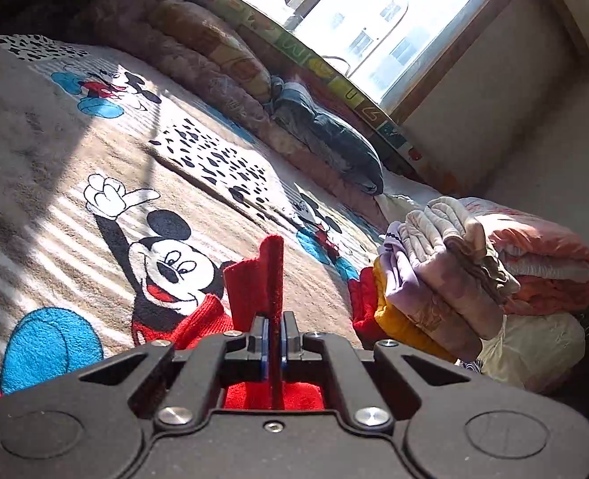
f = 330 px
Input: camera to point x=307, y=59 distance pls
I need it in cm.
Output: About 143.1 cm
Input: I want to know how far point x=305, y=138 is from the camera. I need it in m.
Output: About 1.192 m
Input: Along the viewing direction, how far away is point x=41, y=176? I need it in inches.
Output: About 11.1 in
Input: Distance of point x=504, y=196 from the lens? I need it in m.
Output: About 1.702 m
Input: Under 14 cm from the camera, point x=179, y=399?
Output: Yep
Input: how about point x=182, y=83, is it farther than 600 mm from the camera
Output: Yep
